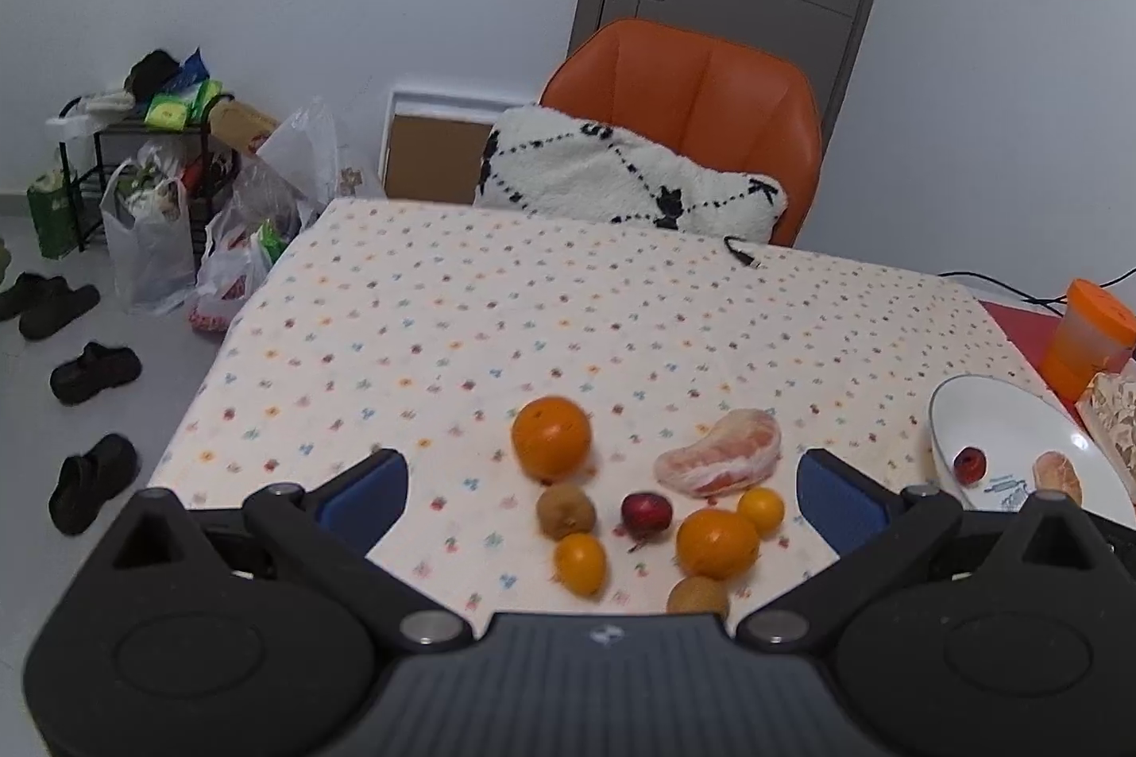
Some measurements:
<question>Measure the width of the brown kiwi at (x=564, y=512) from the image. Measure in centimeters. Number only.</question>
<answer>2.5</answer>
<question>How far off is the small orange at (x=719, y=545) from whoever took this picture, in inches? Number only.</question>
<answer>9.5</answer>
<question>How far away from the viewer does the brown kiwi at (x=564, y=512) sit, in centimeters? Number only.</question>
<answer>25.1</answer>
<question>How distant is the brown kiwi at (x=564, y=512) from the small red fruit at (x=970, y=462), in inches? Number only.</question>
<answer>10.5</answer>
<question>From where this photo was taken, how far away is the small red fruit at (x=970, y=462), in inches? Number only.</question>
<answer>12.8</answer>
